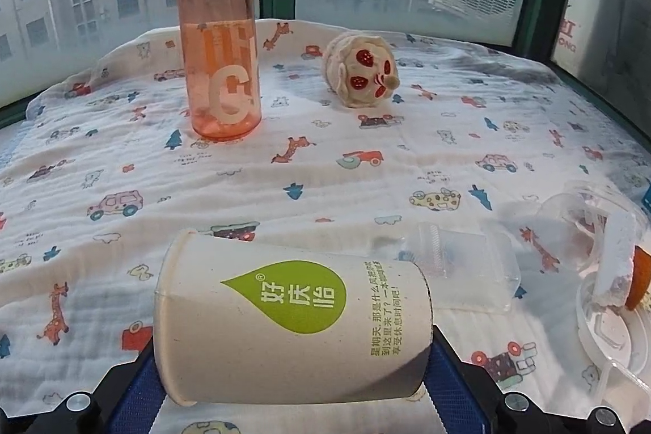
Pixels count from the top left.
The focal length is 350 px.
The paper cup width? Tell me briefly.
Looks like 1.9 inches.
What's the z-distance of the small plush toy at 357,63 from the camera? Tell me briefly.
The small plush toy at 357,63 sits about 13.4 inches away.
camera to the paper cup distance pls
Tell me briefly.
Maybe 3.7 inches.
